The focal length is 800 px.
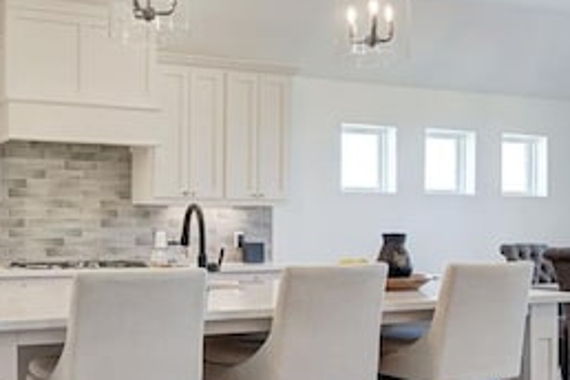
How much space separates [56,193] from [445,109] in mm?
3797

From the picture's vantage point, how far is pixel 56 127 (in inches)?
198

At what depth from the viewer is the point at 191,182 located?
19.0ft

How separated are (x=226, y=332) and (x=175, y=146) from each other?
3.15m

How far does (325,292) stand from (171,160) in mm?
3221

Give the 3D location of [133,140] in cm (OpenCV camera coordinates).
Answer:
(-103, -34, 538)

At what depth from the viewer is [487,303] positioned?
10.0 ft

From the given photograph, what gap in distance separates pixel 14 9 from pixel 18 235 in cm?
152

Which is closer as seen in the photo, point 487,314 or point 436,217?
point 487,314

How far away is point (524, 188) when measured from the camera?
8355mm

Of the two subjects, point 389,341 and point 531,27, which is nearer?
point 389,341

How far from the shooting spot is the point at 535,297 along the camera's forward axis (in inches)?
132

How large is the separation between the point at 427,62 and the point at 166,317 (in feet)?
17.7

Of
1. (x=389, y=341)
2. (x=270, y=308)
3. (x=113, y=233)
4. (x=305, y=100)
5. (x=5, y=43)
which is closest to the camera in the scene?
(x=270, y=308)

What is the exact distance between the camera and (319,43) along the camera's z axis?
21.8 ft

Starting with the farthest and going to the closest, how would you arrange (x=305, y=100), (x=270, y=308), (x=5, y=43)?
(x=305, y=100) > (x=5, y=43) > (x=270, y=308)

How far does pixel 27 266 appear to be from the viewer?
205 inches

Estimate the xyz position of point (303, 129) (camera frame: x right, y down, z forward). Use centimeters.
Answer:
(13, -50, 687)

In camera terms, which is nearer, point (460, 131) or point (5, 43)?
point (5, 43)

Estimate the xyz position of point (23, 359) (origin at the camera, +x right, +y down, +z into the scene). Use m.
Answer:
(-0.96, 0.62, 2.83)

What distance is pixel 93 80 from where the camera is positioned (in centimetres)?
521

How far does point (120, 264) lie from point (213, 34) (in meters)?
1.85

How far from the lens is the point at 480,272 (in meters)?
3.02
